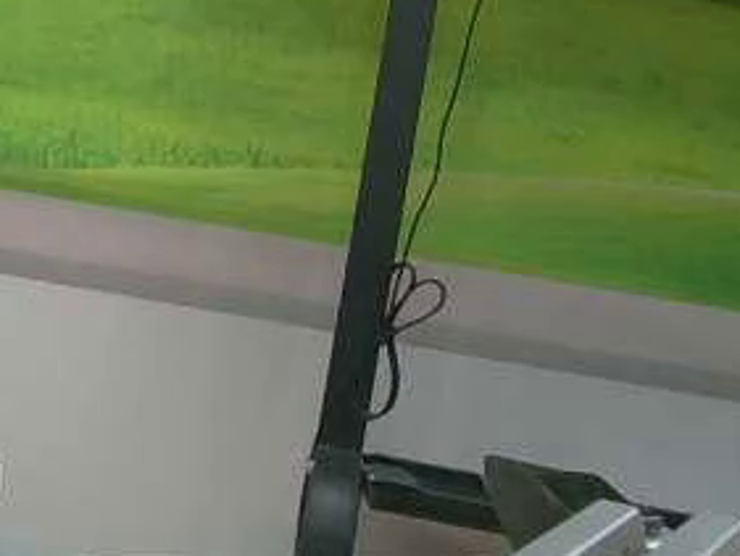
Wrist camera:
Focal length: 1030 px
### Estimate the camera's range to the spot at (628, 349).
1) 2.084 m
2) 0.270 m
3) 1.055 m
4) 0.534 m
3

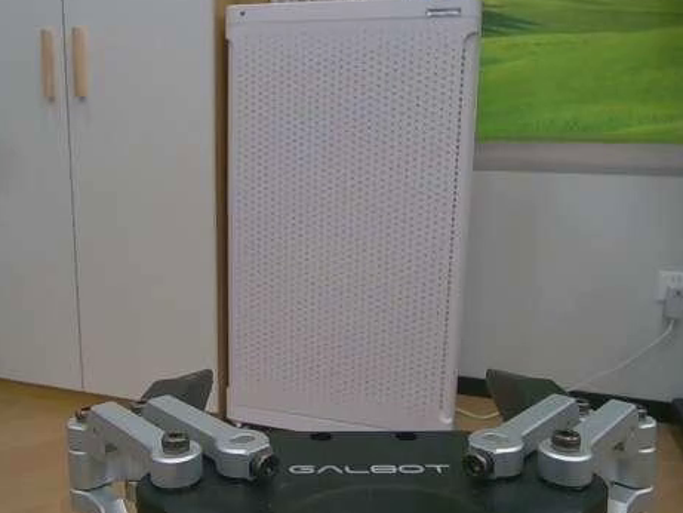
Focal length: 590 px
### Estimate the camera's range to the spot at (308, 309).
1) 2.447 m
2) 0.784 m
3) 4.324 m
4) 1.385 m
4

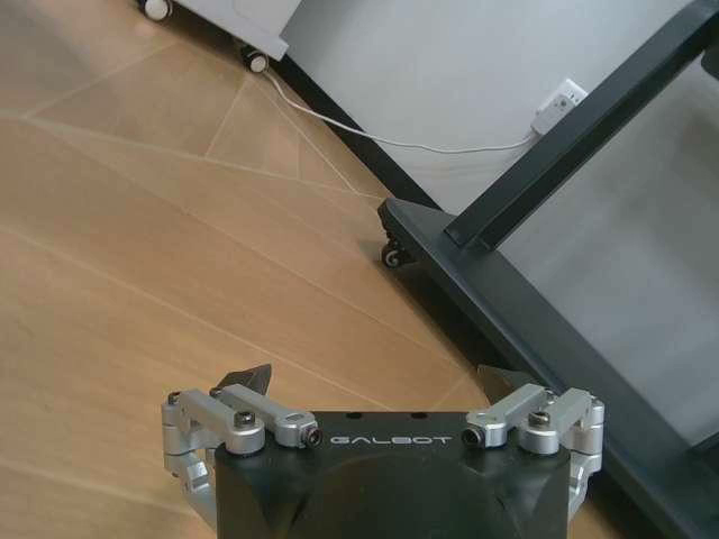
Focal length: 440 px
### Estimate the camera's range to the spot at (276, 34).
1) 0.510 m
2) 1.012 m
2

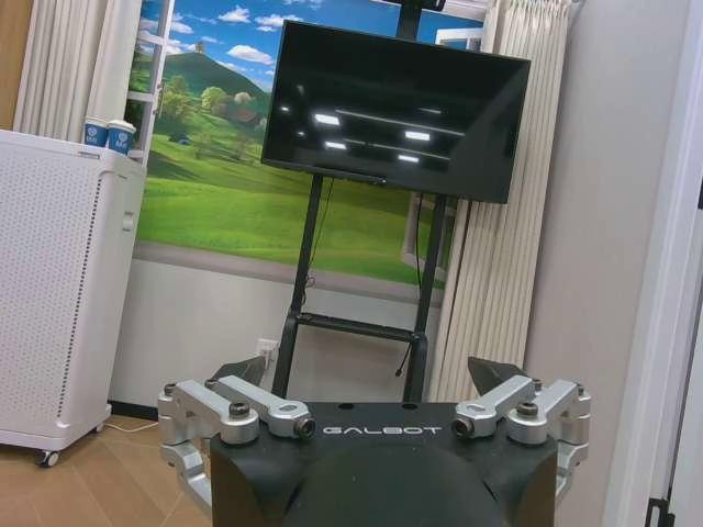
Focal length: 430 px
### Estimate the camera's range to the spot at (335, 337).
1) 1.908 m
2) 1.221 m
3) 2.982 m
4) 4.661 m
1

